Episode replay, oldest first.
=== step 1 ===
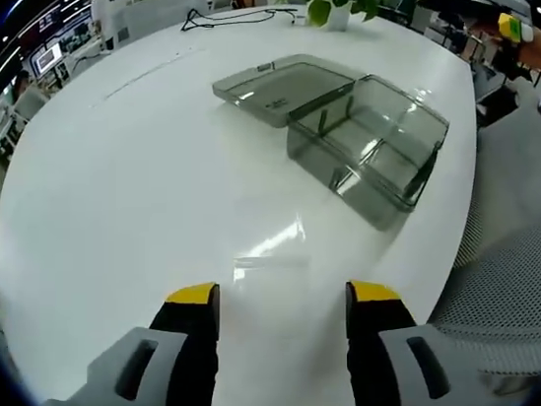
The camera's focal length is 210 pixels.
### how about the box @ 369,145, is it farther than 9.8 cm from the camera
Yes

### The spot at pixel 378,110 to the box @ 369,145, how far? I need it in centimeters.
7.3

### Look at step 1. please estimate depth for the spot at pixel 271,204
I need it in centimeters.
16.5

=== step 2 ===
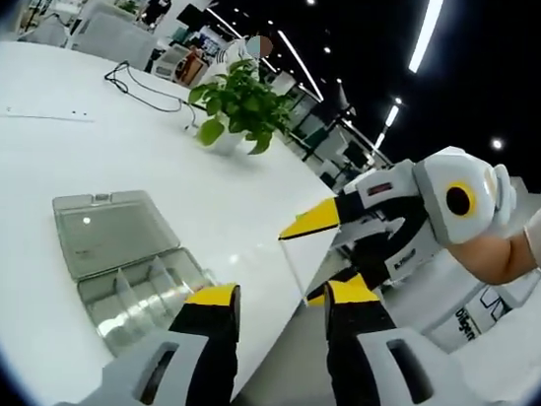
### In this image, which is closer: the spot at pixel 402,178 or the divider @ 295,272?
spot at pixel 402,178

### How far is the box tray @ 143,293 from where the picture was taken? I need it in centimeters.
20.6

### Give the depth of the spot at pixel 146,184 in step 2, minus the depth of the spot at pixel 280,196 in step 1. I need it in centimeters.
17.5

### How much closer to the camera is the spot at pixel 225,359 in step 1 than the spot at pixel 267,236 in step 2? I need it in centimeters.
40.6

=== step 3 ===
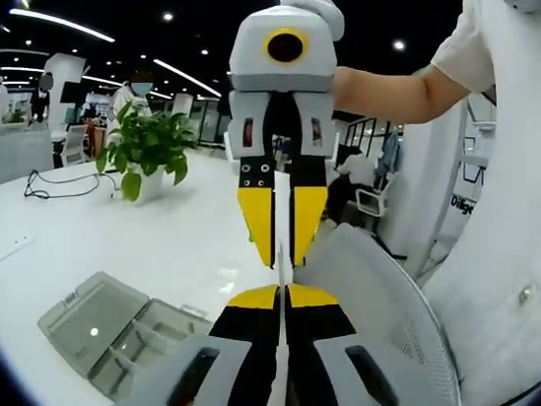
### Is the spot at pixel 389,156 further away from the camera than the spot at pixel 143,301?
Yes

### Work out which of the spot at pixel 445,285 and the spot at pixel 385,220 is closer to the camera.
spot at pixel 445,285

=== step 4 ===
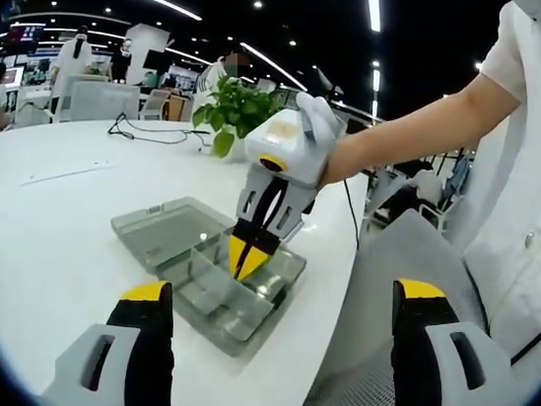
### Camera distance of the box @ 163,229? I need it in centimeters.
26.7

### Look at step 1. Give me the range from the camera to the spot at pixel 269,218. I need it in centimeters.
15.9

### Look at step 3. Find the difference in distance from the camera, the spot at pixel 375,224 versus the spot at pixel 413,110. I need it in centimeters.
235.4

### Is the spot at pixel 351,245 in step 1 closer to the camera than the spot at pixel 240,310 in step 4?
Yes

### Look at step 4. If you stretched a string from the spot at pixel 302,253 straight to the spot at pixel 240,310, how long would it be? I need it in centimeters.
18.4

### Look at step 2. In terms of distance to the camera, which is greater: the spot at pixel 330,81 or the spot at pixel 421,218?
spot at pixel 330,81

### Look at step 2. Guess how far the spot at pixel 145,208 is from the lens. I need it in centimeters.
27.6

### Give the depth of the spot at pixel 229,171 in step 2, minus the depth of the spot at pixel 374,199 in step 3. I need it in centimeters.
-173.7

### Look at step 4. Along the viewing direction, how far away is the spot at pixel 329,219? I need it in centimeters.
55.9

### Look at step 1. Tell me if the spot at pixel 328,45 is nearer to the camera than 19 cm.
No

